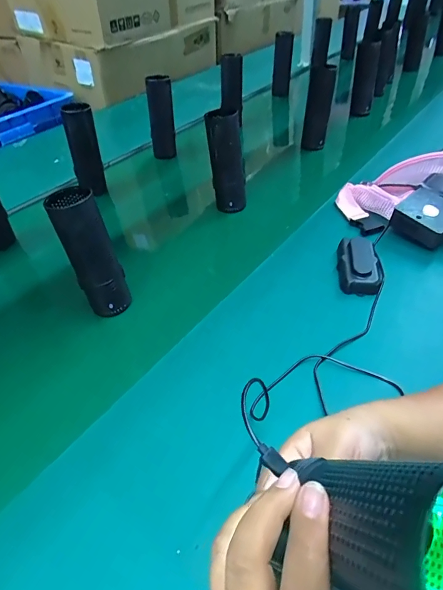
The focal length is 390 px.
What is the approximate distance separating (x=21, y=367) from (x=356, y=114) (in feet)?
3.40

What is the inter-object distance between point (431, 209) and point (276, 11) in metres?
1.45

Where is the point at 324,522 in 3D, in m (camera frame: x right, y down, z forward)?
(0.040, 0.088, 0.150)

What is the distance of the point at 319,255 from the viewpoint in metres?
0.64

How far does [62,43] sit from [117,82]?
0.584ft

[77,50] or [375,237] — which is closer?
[375,237]

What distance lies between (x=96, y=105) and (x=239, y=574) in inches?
52.70

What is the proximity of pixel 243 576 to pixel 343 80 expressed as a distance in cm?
161.9

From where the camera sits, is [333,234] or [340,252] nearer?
[340,252]

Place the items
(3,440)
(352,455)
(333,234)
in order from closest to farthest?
(352,455) < (333,234) < (3,440)

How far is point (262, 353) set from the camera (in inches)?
21.15

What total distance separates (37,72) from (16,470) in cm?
119.5

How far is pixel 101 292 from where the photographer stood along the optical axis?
1.635 feet

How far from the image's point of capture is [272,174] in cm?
118.5

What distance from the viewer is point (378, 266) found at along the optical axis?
53.4 centimetres

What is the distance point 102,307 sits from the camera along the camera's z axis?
1.682ft

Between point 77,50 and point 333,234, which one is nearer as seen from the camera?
point 333,234

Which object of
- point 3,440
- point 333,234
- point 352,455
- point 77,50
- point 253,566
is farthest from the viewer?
point 77,50

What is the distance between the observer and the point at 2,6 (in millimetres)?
1169

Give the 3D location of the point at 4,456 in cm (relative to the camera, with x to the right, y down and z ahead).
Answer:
(-42.6, 31.7, 76.1)

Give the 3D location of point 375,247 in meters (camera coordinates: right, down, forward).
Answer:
(0.227, -0.070, 0.572)

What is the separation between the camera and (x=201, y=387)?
489 millimetres

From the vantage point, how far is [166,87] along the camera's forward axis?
0.81 meters
